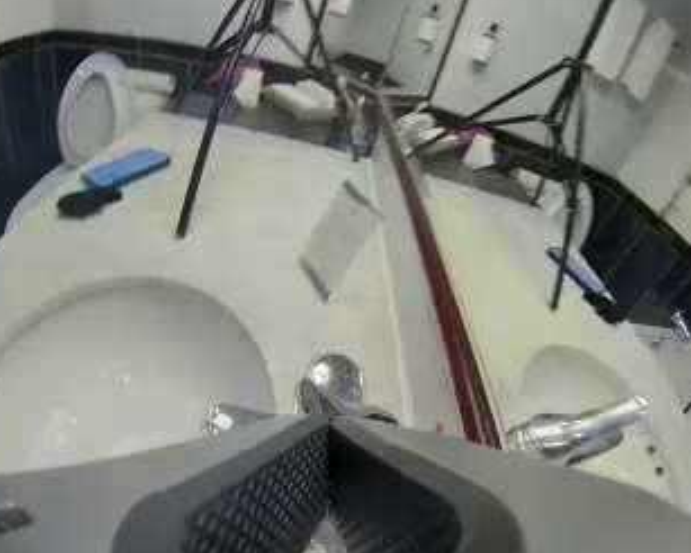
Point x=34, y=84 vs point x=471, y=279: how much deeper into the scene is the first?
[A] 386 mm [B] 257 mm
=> [A] 386 mm
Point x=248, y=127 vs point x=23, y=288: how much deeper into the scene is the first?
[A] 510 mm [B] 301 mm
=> [A] 510 mm
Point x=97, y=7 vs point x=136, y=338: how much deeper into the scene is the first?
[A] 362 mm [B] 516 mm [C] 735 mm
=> [B] 516 mm
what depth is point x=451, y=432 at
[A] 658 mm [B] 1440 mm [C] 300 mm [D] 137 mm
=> [C] 300 mm
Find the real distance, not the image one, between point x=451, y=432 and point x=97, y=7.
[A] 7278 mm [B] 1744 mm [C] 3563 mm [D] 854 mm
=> [B] 1744 mm
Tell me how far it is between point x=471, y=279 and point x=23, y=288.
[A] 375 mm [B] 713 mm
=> [B] 713 mm
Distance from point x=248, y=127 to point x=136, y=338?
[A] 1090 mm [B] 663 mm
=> [B] 663 mm
